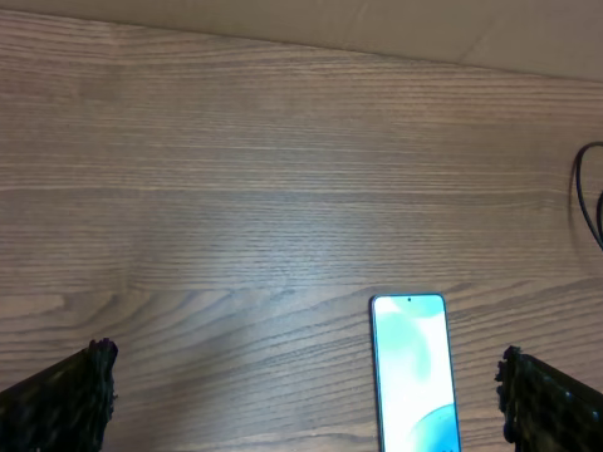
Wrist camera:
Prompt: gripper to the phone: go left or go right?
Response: My answer: right.

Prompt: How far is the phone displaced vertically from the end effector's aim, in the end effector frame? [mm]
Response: Offset is 218 mm down.

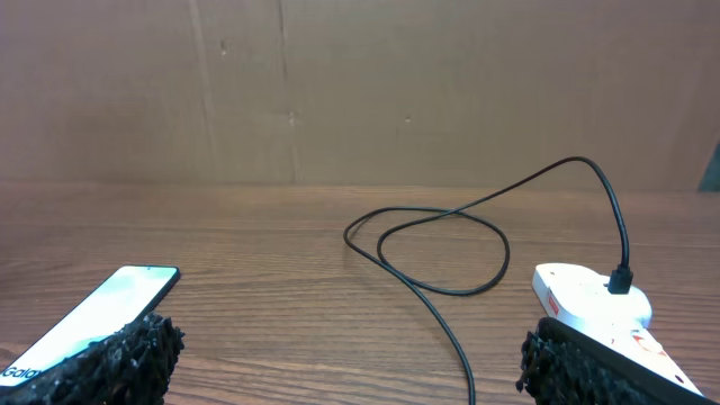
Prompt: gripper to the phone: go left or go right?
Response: My answer: left.

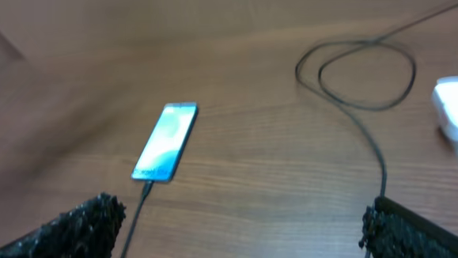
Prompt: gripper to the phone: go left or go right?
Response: My answer: left.

